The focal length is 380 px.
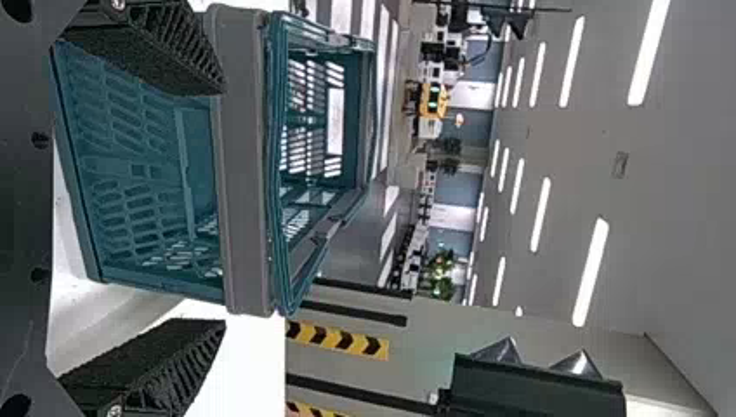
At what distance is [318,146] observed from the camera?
1.705ft

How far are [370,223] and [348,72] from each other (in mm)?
5155

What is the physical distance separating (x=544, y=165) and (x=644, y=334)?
13.072 feet

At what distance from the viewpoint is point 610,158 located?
3900 mm

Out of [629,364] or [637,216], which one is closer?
[629,364]

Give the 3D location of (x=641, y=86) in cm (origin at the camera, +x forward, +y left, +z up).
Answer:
(344.3, -252.2, 111.7)

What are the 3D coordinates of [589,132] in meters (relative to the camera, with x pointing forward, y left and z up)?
(4.567, -2.700, 0.903)

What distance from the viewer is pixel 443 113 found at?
6907 millimetres

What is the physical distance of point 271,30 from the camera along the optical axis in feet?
0.671

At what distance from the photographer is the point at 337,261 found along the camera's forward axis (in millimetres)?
4020

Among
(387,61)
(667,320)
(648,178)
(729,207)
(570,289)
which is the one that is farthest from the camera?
(387,61)

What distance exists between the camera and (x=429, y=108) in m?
6.734

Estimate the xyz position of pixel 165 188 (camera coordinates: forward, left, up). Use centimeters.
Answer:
(24.9, 13.4, 1.2)

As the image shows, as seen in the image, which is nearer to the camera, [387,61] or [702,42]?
[702,42]

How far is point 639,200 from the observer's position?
3.218m

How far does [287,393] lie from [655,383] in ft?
7.986

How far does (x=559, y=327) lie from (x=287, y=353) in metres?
2.100

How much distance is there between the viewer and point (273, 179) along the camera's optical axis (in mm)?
230

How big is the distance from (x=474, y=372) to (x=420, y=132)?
296.52 inches

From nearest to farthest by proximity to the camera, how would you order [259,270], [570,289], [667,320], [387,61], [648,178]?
[259,270] → [667,320] → [648,178] → [570,289] → [387,61]

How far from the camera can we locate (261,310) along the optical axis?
25.8cm

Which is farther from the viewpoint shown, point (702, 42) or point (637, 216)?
point (637, 216)

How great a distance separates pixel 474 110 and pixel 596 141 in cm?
681.1
